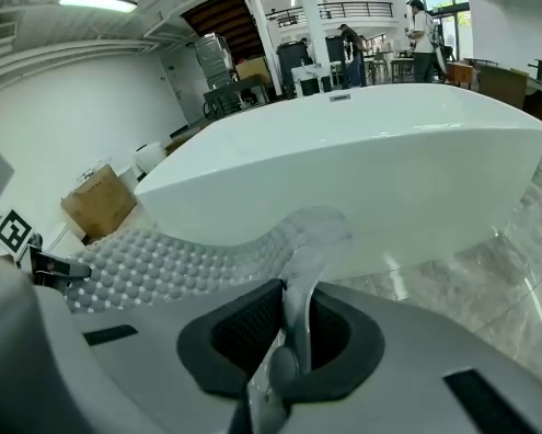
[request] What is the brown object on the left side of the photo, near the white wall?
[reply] It is a cardboard box.
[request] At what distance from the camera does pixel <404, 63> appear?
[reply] About 1.57 m.
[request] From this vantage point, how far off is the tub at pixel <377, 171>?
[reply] I'd say 0.26 m.
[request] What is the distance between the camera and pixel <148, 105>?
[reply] That's 2.70 m.
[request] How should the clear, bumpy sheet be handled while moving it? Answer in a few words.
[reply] Grip firmly, lift slowly, avoid snagging.
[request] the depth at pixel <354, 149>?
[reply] It's 0.24 m away.
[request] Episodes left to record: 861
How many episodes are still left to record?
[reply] There are 861 episodes left to record.
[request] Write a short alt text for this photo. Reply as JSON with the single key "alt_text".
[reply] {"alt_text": "A gripper holds a clear, bumpy mat beside a glossy white tub in a large room, with people in the background."}
